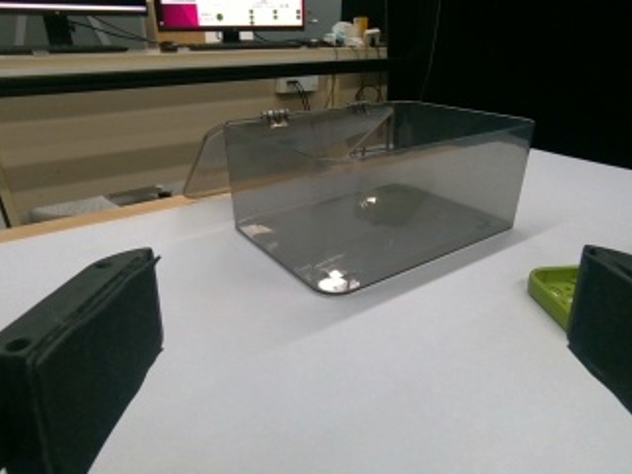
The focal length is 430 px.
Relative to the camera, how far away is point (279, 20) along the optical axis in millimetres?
1806

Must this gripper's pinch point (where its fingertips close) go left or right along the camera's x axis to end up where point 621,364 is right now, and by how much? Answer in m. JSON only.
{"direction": "right", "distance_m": 0.046}

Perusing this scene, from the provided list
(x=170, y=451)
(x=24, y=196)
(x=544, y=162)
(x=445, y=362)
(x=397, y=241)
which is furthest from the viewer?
(x=24, y=196)

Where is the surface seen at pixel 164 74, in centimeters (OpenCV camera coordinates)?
(-38.2, -41.2, 108.0)

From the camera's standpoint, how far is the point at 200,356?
0.25 meters

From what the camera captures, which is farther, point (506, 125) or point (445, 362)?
point (506, 125)

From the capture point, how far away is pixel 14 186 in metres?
1.26

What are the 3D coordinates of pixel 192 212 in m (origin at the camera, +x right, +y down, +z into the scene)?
(-0.129, -0.026, 0.450)

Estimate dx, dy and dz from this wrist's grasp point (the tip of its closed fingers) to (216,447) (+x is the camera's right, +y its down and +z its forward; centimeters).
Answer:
(-5.5, 8.8, 7.9)

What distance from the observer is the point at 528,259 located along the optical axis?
348 millimetres

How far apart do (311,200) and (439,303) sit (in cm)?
11.3

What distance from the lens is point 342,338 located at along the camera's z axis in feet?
0.86

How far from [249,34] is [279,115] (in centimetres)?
168.6

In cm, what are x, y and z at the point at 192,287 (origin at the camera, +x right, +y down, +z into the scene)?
(-9.1, 3.7, 31.6)

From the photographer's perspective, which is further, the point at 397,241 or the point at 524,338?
the point at 397,241

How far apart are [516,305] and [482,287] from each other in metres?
0.03

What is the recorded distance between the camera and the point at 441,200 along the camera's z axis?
0.32 meters

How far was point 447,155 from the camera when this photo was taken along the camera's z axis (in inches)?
12.19

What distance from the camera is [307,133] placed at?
43.3 centimetres

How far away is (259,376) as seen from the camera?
23.3cm

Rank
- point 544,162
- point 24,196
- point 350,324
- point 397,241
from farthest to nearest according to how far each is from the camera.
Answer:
point 24,196
point 544,162
point 397,241
point 350,324

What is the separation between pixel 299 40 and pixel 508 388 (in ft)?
5.91

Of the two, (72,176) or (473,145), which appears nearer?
(473,145)

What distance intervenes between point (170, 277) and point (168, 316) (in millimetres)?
52

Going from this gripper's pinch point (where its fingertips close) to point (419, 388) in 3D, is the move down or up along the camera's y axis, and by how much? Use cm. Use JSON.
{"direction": "down", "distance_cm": 7.2}

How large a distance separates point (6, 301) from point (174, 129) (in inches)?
49.42

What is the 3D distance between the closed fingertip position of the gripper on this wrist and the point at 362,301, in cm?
18.9
